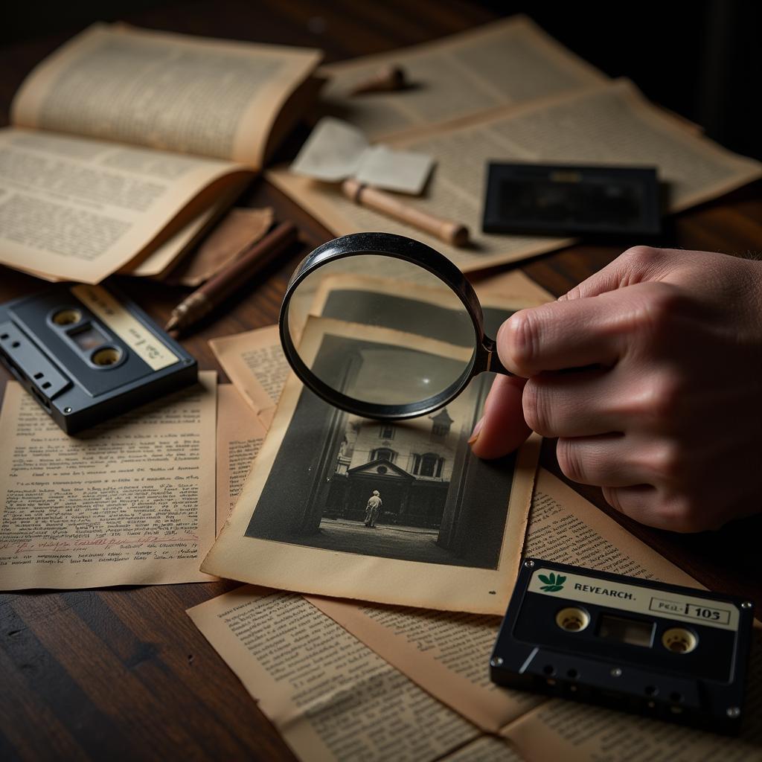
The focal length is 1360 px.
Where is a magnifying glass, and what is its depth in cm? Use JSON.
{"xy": [410, 326], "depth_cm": 62.1}
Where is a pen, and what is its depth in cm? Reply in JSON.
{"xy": [231, 277], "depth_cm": 68.9}
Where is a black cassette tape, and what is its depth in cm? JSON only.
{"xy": [627, 645], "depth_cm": 50.7}
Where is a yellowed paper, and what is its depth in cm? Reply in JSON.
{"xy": [534, 138], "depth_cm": 80.7}
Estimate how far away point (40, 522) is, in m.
0.564
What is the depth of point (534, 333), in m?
0.531
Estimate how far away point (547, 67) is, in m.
0.888
